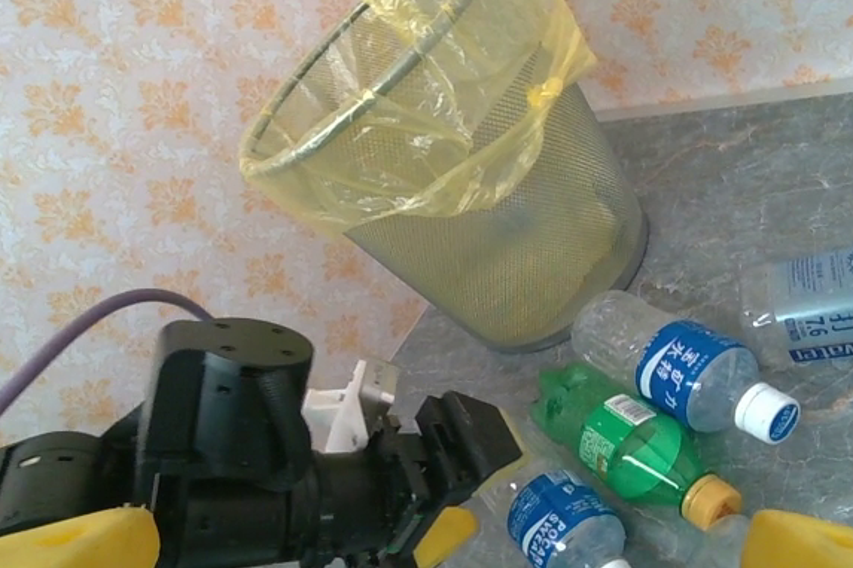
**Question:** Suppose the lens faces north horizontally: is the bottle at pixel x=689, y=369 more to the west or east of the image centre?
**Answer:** east

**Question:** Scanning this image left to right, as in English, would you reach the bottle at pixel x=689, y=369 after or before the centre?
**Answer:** after

